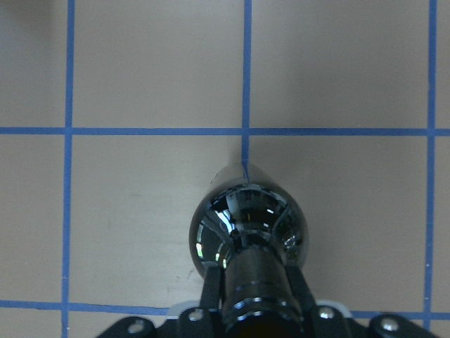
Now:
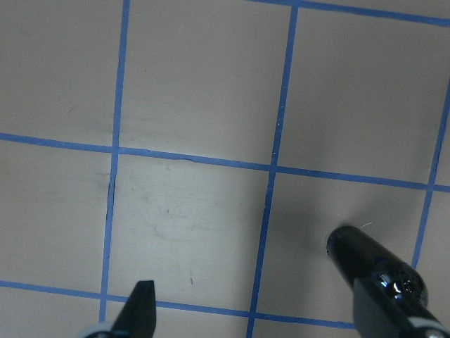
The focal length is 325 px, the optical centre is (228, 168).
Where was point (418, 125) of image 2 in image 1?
out of view
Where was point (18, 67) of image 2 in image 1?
[131, 232]
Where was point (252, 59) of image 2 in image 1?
[389, 196]
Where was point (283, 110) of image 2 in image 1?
[431, 248]
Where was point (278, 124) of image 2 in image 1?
[427, 264]
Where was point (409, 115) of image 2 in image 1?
out of view
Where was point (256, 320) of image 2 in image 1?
out of view
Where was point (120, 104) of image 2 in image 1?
hidden
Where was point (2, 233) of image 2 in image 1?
out of view
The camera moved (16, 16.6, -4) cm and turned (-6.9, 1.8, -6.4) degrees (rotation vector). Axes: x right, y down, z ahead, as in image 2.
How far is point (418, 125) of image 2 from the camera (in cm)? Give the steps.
Match in image 1: out of view, so can't triangulate
Estimated depth ≈ 48.1 cm
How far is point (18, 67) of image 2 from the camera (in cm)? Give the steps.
Match in image 1: (131, 232)
Lens distortion: small
Corrected for the turn = (131, 232) rotated by (6.9, -1.8, 6.4) degrees = (117, 181)
Disparity in y = 181 − 67 = 114 px
Pixels from centre = 181 − 168 = 13 px
Depth = (focal length × move down − pixels from centre × move ahead) ÷ disparity = (325 × 16.6 − 13 × (-4)) ÷ 114 = (5395 − (-52)) ÷ 114 = 5447 ÷ 114 = 47.8 cm
